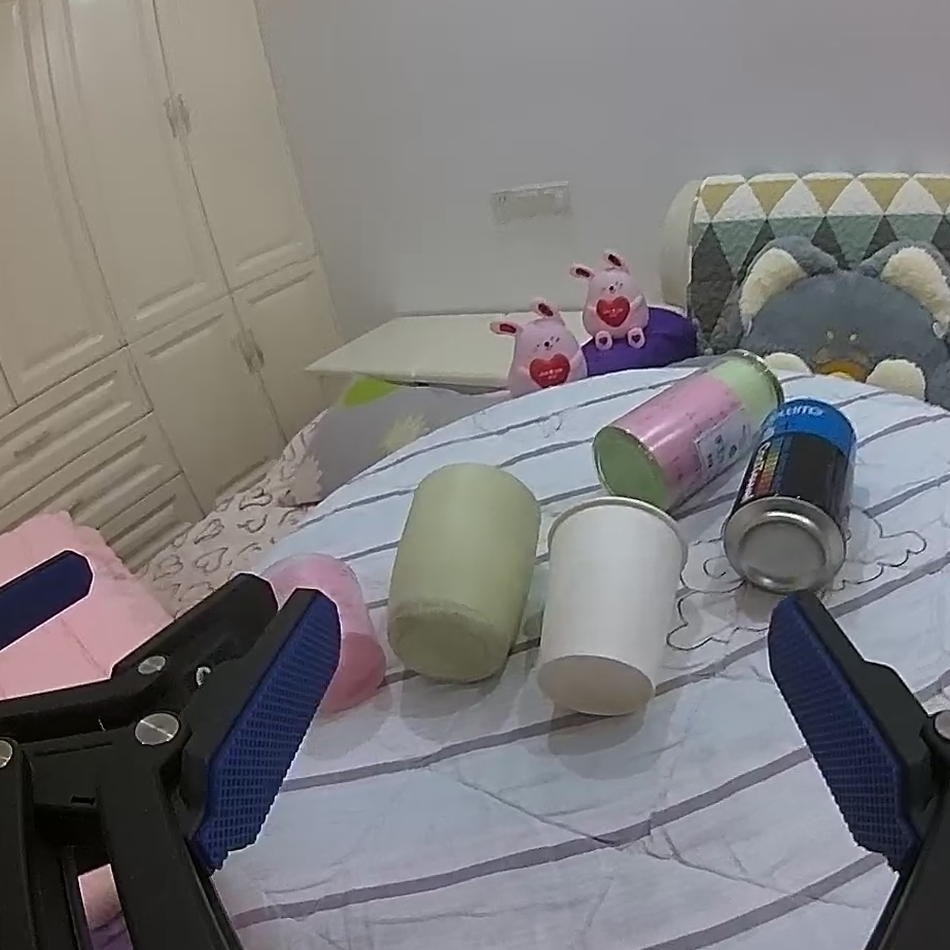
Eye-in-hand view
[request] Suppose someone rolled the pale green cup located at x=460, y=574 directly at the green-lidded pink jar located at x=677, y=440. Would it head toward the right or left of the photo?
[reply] right
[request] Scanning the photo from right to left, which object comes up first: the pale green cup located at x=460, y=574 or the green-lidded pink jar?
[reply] the green-lidded pink jar
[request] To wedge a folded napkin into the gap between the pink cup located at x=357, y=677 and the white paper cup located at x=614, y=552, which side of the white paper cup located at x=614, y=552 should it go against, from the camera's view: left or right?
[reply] left
